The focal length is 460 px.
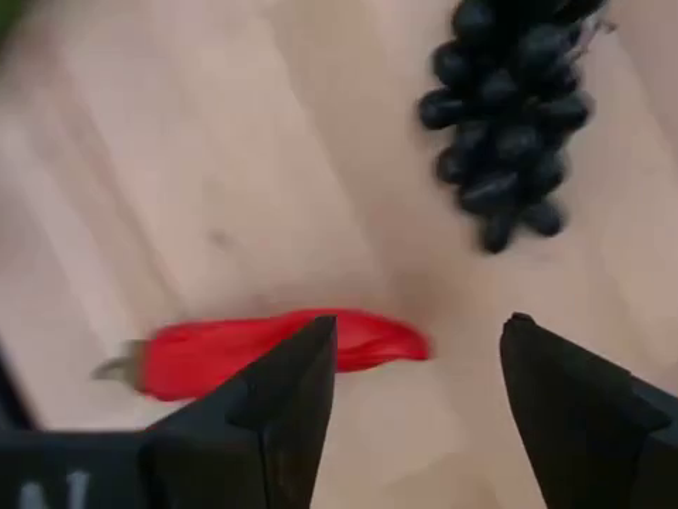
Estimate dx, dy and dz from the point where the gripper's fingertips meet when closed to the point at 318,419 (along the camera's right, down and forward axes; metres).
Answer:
(-0.025, 0.011, -0.025)

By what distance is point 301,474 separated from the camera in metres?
0.07

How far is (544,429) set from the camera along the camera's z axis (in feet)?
0.26

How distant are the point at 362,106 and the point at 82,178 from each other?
0.14 meters

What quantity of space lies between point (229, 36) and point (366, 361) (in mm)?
163

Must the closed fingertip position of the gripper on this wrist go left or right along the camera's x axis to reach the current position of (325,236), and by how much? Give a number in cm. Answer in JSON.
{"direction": "left", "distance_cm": 2.7}

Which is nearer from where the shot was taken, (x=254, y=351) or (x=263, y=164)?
(x=254, y=351)

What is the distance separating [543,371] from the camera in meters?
0.08

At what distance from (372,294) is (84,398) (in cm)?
15.3

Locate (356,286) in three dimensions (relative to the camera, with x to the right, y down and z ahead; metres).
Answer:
(0.009, 0.015, 0.216)

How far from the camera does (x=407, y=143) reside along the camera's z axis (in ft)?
0.69

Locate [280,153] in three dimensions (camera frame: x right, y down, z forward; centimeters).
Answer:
(-2.7, -4.7, 21.8)

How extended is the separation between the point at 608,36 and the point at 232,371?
225 millimetres

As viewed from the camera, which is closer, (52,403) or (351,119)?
(351,119)

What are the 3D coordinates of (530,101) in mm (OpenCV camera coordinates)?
(72, -57, 164)

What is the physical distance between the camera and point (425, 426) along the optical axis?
0.703ft

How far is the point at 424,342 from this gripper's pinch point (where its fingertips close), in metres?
0.09

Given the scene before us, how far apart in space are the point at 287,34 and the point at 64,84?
111 millimetres

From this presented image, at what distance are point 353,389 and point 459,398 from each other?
0.166 feet

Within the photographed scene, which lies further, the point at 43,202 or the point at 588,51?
the point at 43,202

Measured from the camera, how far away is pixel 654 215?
196 mm

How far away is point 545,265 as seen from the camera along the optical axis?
203 mm

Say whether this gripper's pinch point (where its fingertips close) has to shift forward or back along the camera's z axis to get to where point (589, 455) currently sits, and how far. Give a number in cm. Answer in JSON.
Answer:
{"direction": "back", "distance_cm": 4.2}

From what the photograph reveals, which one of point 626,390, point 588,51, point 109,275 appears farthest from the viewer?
point 109,275

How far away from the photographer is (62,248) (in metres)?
0.23

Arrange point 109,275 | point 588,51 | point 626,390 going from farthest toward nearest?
1. point 109,275
2. point 588,51
3. point 626,390

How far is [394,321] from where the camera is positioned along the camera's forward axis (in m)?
0.20
